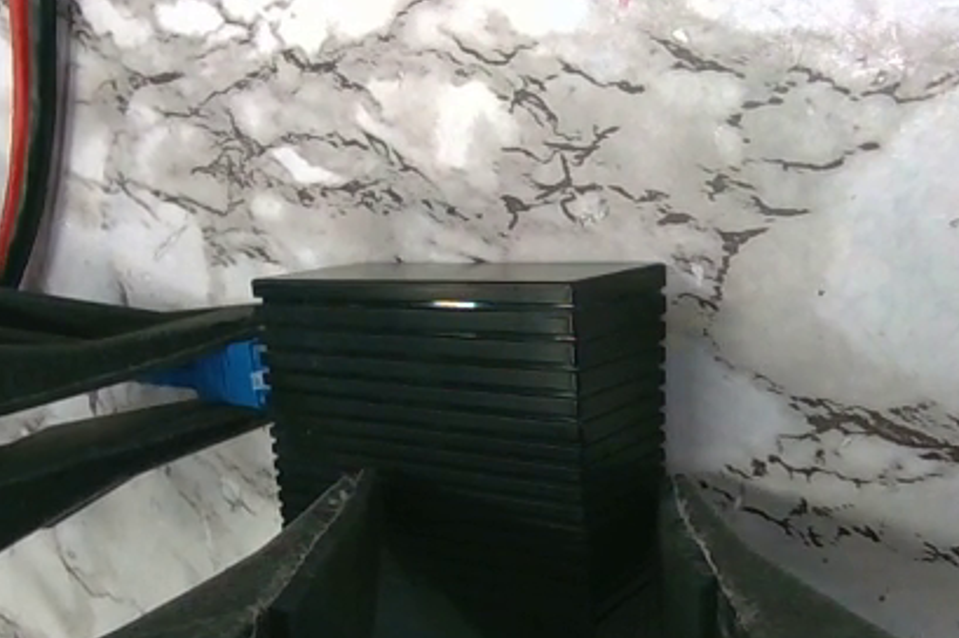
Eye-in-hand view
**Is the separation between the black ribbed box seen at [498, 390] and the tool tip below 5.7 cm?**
Yes

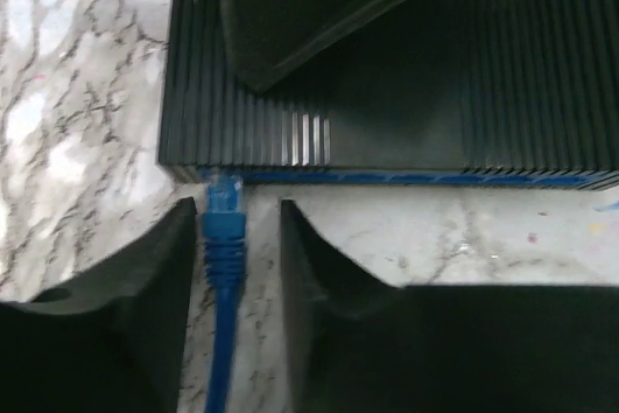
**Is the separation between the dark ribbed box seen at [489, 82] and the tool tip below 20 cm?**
Yes

